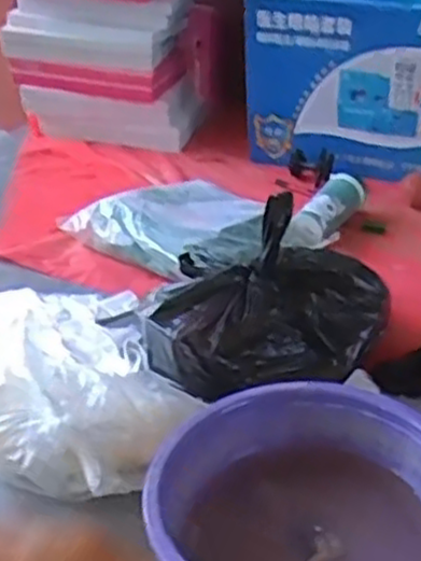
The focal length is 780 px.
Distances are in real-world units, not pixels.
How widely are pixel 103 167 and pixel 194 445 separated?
91.3cm

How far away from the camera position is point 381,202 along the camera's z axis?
1374mm

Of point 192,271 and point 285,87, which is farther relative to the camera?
point 285,87

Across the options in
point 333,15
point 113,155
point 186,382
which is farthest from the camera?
point 113,155

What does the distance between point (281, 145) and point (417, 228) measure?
34.0cm

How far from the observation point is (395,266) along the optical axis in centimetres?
119.3

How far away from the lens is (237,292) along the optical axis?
3.025 feet

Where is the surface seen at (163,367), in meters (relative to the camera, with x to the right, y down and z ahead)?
(-0.055, 0.105, 0.942)

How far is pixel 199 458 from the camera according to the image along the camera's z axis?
2.474ft

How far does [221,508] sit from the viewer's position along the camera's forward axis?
30.16 inches

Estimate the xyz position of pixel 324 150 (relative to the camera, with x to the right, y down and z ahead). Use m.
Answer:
(0.217, -0.245, 1.475)

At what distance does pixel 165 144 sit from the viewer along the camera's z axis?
5.349 ft

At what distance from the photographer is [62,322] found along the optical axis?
1.08 meters

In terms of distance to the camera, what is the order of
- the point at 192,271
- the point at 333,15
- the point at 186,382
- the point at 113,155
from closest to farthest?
the point at 186,382
the point at 192,271
the point at 333,15
the point at 113,155

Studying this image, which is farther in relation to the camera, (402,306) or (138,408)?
(402,306)

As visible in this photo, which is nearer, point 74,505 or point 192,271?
point 74,505

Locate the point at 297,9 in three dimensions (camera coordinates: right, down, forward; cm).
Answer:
(15.6, -47.4, 139.2)

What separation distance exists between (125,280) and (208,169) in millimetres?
431

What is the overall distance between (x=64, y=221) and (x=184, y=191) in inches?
7.82

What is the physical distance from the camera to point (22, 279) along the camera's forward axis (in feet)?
3.96

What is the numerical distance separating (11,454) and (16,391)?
0.206 feet

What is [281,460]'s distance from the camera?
795 millimetres

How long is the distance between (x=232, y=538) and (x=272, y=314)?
27.4 centimetres
